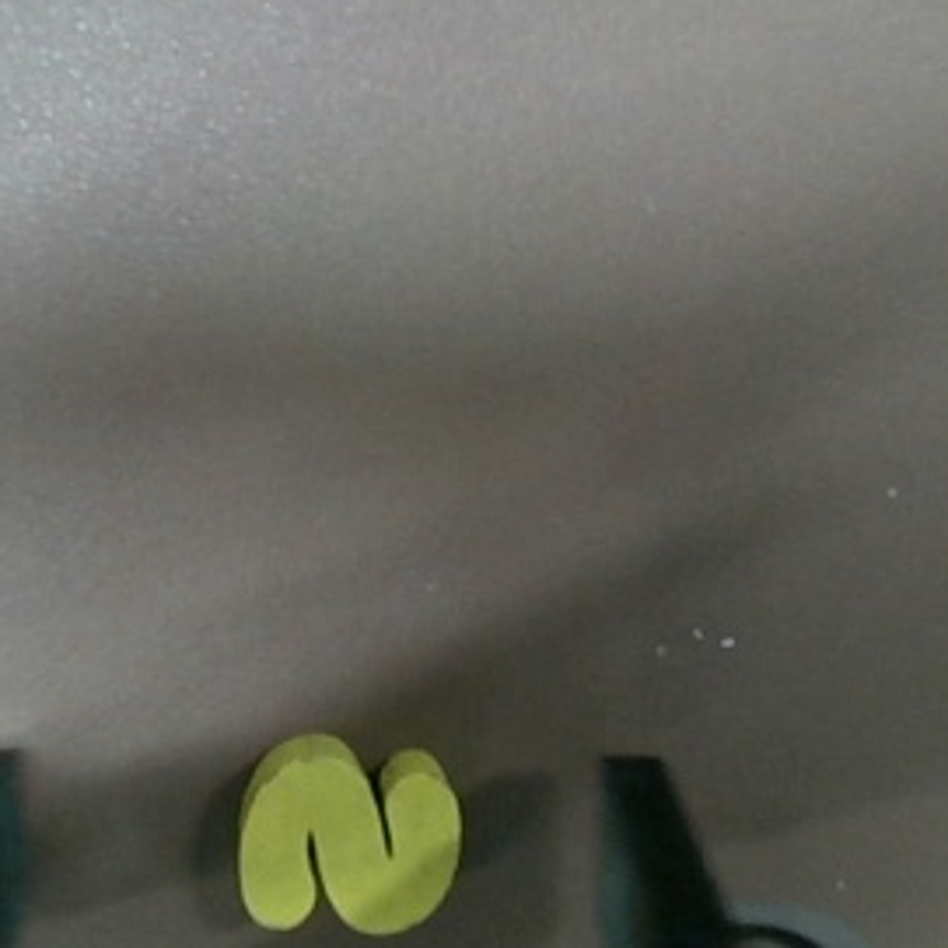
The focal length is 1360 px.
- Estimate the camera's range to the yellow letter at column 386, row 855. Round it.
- That's 15 centimeters.
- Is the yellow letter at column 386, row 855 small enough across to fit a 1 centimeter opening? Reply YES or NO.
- NO
